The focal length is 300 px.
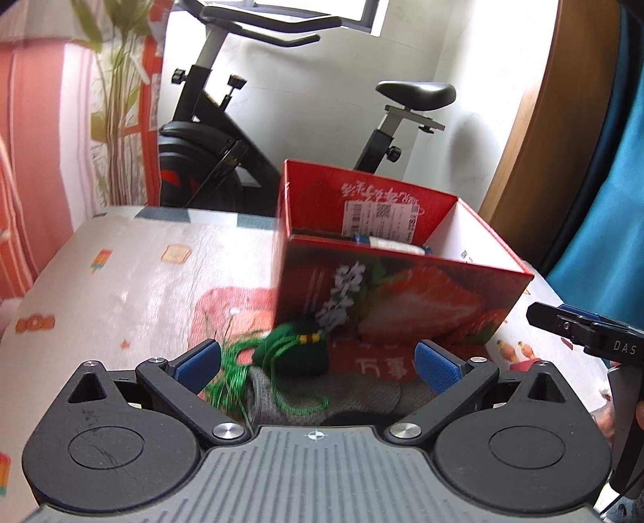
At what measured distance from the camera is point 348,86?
3.252 feet

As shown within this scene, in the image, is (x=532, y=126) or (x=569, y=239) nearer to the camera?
(x=532, y=126)

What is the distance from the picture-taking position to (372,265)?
271mm

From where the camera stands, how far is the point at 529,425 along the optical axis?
0.168 ft

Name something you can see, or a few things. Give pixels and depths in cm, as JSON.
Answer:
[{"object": "bed", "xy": [120, 282], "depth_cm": 32.9}, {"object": "green pouch", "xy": [296, 353], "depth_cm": 25.1}, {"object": "grey cloth", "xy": [342, 396], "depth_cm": 25.5}, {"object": "red box", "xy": [403, 297], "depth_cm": 30.0}]

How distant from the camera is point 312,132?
1.090 metres

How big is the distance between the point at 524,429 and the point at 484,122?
931 millimetres

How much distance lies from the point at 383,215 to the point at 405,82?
1.825 feet

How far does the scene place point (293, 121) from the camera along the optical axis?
3.460 ft

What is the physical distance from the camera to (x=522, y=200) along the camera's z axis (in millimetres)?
655

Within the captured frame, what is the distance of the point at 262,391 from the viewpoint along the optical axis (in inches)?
9.08

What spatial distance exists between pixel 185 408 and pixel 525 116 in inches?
32.86

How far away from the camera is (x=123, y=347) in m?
0.260

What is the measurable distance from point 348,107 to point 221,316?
1.014m

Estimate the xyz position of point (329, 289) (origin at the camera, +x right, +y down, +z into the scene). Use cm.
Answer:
(1.1, 1.8, 28.4)

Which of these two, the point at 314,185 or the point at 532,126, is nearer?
the point at 314,185

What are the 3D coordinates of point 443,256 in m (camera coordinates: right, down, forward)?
(0.212, -0.024, 0.475)

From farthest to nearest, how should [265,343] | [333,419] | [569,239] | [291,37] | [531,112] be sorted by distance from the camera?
[291,37] → [569,239] → [531,112] → [265,343] → [333,419]
